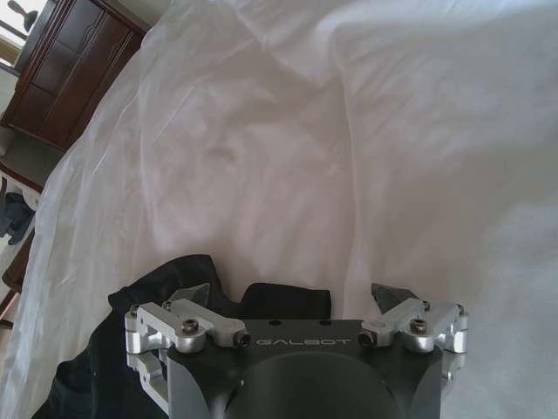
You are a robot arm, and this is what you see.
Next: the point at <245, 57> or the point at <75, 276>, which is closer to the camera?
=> point at <245, 57>
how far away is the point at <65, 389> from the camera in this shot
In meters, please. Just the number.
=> 0.461
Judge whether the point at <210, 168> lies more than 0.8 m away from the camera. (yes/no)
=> no
